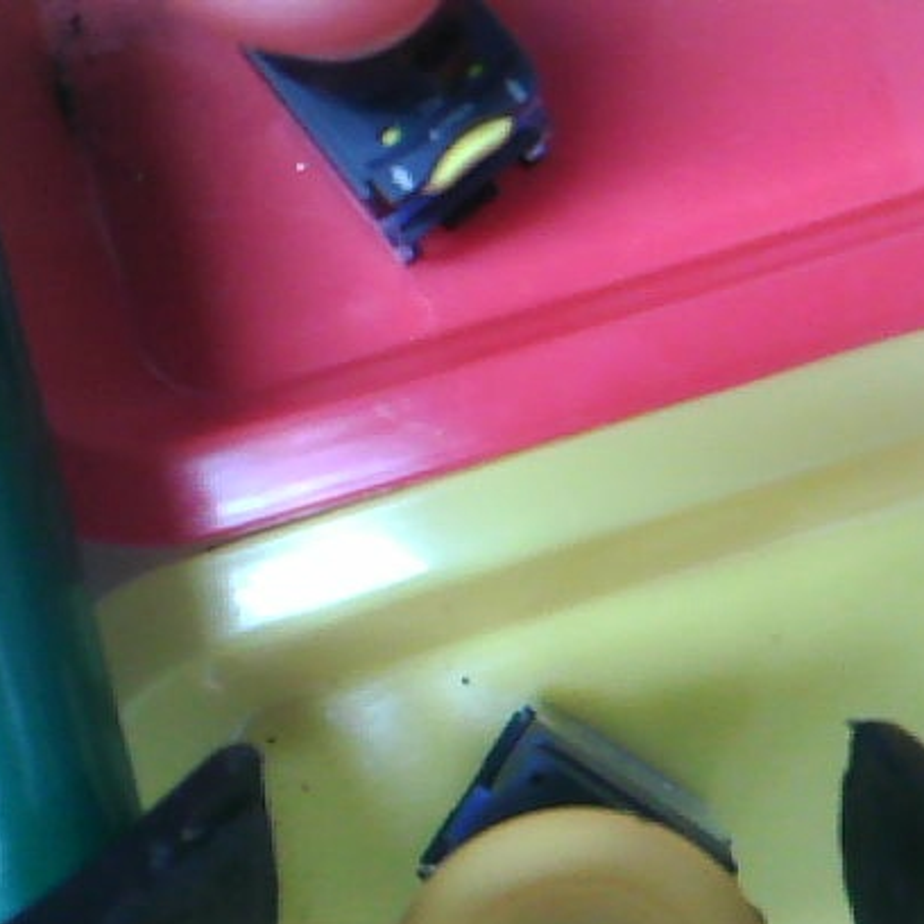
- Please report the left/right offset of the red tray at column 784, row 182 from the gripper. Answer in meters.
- About 0.036 m to the right, I think.
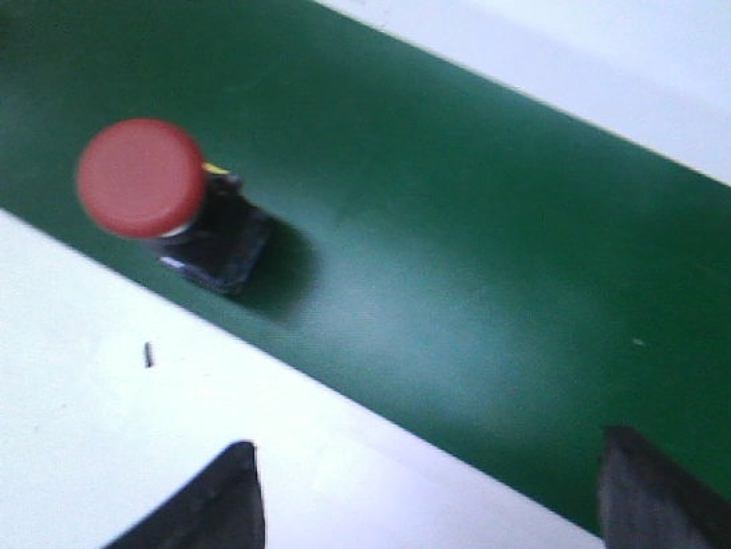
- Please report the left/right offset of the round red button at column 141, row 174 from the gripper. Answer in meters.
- About 0.081 m to the left, I think.
